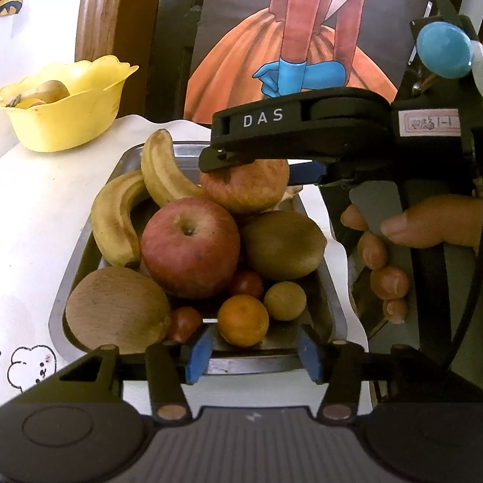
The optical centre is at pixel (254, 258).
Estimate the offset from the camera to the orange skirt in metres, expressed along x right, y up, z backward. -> (-0.082, 0.448, -0.590)
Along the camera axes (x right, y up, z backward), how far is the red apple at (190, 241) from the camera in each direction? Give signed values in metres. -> (-0.039, 0.013, -0.165)
